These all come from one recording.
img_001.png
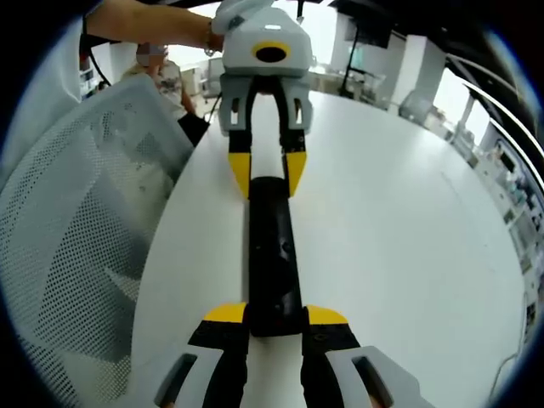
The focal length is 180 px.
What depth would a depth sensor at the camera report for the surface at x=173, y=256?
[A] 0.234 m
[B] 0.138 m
B

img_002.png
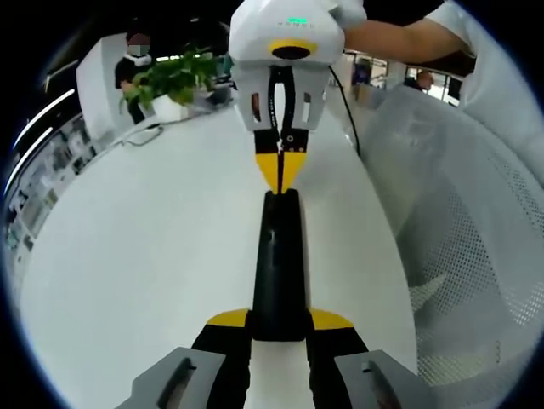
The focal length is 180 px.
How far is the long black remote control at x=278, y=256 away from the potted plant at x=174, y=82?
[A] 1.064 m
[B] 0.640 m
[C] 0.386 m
B

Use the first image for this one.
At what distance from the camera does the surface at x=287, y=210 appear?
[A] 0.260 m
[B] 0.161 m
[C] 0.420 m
B

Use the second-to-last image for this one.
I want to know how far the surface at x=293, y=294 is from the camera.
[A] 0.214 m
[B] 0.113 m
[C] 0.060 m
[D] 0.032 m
B

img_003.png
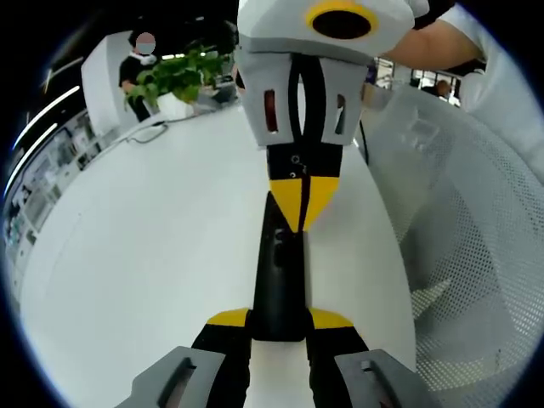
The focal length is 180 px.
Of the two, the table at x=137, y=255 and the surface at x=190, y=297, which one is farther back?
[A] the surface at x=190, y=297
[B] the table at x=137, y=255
B

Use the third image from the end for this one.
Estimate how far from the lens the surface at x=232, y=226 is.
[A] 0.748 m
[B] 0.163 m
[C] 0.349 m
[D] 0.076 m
B

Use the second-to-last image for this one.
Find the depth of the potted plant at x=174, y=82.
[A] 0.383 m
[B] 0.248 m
A

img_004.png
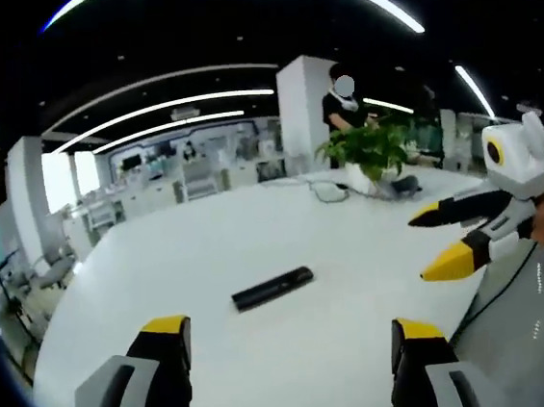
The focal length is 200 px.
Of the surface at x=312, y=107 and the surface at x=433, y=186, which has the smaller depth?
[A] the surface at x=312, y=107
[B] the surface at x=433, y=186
B

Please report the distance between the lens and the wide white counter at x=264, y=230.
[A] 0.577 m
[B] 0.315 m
A

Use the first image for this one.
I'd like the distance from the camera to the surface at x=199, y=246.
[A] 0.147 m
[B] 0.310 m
A

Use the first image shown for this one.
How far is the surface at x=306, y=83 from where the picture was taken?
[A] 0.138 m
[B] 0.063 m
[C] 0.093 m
A

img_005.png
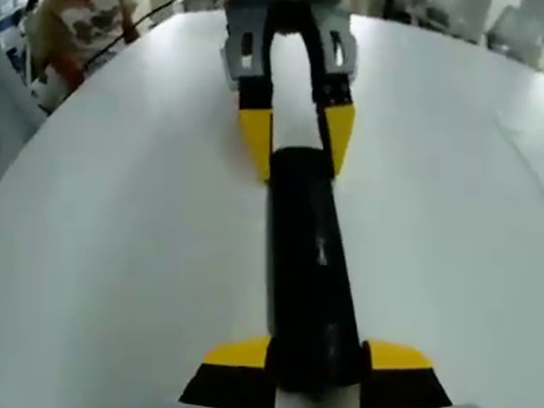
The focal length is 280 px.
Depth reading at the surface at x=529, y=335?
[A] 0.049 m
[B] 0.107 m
B

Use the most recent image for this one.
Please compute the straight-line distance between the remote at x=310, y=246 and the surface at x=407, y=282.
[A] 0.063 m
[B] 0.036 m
A

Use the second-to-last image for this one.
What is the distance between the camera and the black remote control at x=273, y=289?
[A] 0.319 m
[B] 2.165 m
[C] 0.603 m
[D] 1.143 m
A

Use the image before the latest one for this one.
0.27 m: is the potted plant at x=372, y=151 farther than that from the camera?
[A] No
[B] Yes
B

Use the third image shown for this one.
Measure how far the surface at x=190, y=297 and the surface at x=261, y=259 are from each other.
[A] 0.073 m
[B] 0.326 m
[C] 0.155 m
A

